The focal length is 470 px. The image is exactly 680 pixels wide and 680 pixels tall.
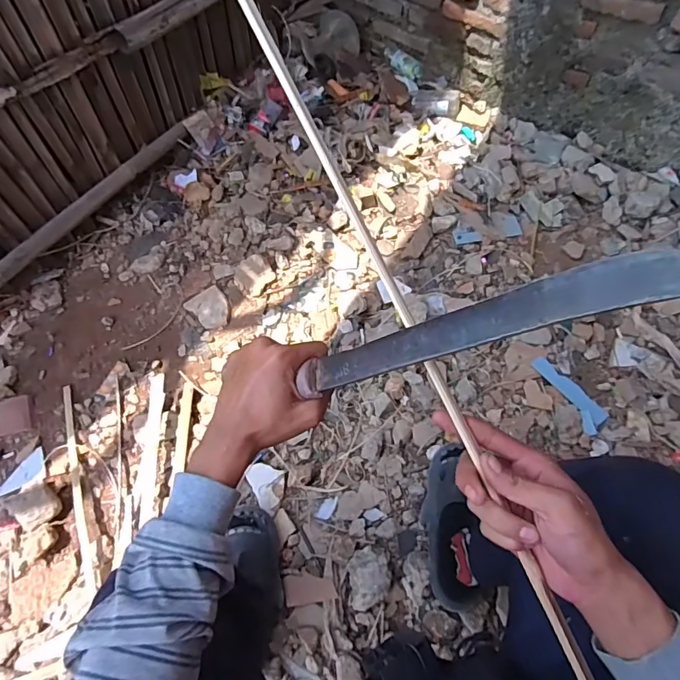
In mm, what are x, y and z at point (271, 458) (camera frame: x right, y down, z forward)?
(-147, 254, 1022)

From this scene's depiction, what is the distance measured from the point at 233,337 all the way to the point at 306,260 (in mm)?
289

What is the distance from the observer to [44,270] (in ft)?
4.115

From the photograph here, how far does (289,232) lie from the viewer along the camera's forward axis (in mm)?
1306

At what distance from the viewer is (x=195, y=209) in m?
1.361

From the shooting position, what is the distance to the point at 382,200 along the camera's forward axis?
1.371 metres

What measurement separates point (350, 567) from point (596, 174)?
1.346 meters

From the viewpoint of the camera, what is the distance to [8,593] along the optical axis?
90.0 cm

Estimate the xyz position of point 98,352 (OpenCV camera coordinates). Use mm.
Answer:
(-589, 29, 1151)

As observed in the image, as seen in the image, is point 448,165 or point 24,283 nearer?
point 24,283

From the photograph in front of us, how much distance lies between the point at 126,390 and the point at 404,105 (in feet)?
3.983

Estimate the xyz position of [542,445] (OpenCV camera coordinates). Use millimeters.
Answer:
(454, 236, 1061)

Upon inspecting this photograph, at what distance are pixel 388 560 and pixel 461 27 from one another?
5.033 feet

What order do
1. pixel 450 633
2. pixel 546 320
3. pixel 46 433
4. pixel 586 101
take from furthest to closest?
pixel 586 101, pixel 46 433, pixel 450 633, pixel 546 320

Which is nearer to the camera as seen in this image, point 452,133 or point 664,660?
point 664,660

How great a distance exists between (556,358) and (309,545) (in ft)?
2.444

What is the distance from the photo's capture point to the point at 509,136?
1531mm

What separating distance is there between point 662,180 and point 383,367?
1.538 metres

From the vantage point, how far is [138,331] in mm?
1181

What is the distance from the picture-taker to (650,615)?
13.81 inches

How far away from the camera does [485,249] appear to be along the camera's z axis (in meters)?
1.316

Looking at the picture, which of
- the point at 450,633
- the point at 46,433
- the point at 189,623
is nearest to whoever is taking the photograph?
the point at 189,623

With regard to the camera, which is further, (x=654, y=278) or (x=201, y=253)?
(x=201, y=253)
